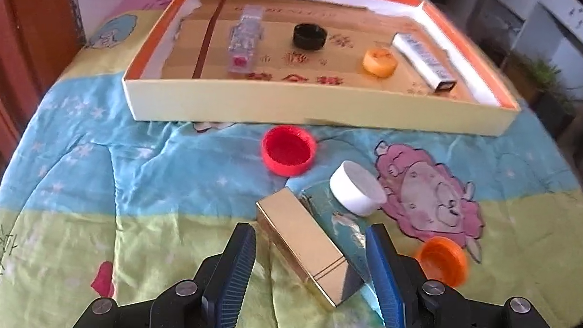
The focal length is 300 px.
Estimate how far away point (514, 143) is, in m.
0.23
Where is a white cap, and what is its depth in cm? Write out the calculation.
Pixel: (357, 187)
Edges: (335, 171), (378, 208)
Apparent size = √((378 - 335)² + (208 - 171)²) = 57 px
Real size ≈ 2.9 cm
Depth = focal length · real size / apparent size = 300 · 2.9 / 57 = 15.3 cm
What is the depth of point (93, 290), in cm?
10.2
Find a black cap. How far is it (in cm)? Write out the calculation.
Pixel: (310, 36)
Edges: (292, 34), (326, 39)
Apparent size = √((326 - 292)² + (39 - 34)²) = 34 px
Real size ≈ 2.9 cm
Depth = focal length · real size / apparent size = 300 · 2.9 / 34 = 25.6 cm
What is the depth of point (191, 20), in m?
0.26
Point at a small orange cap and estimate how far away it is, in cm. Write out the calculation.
Pixel: (380, 63)
Edges: (363, 57), (397, 67)
Apparent size = √((397 - 363)² + (67 - 57)²) = 35 px
Real size ≈ 3.0 cm
Depth = focal length · real size / apparent size = 300 · 3.0 / 35 = 25.7 cm
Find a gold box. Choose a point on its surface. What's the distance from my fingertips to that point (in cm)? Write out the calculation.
Where the fingertips would meet: pixel (312, 231), depth ≈ 13.1 cm
Gold box: pixel (306, 252), depth ≈ 12.5 cm
Forward = object depth - fingertip depth = 12.5 - 13.1 = -0.6 cm
Right of the fingertips ≈ -0.2 cm
Down from the fingertips ≈ 0.8 cm
Distance = √(forward² + right² + down²) = √((-0.6)² + (-0.2)² + 0.8²) = 1.0 cm
